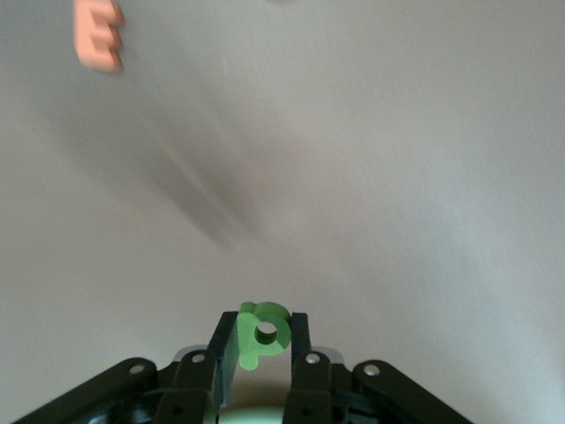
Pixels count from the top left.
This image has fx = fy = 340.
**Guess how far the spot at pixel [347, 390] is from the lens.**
~10.8cm

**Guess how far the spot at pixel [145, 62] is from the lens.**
~19.0cm

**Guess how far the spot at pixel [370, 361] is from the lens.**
~11.4cm

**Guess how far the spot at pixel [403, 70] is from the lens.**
~18.3cm

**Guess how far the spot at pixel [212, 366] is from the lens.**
~11.4cm

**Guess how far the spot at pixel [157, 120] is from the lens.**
~20.2cm

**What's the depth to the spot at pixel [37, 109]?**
~20.4cm

